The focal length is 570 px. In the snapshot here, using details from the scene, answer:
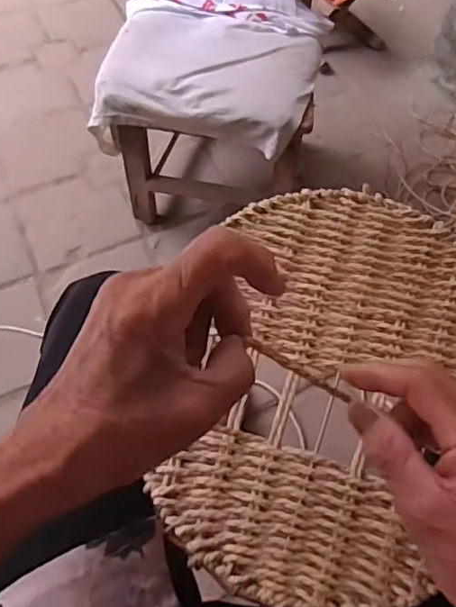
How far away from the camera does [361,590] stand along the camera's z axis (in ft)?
1.240

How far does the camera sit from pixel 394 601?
37.5cm

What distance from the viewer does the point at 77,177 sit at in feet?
3.914

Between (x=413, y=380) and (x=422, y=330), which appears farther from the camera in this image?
(x=422, y=330)

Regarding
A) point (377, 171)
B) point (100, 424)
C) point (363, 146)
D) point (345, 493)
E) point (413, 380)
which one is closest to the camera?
point (100, 424)

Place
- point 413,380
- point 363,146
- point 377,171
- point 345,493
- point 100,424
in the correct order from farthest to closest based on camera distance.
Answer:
point 363,146 → point 377,171 → point 345,493 → point 413,380 → point 100,424

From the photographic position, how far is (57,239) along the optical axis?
1.164 metres

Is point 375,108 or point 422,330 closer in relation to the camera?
point 422,330

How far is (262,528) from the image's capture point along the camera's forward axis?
1.279 ft

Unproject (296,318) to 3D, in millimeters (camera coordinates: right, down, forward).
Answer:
(51, 10, 421)

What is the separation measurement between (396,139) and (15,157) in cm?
86.4

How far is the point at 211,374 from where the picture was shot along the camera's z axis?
0.253 meters

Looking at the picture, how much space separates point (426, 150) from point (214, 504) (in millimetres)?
1116

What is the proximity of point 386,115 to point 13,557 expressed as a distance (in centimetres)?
126.1

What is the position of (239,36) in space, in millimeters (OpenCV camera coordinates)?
(18, -457, 922)

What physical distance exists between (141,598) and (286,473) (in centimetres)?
11.7

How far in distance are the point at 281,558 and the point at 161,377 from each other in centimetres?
20.3

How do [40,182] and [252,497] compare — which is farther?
[40,182]

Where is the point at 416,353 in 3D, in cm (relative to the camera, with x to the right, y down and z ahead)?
(13.7, 3.5, 41.0)

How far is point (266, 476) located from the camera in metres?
0.397

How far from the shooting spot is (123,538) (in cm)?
40.3

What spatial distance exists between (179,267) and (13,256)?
98.6 cm

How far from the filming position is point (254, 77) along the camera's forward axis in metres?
0.866
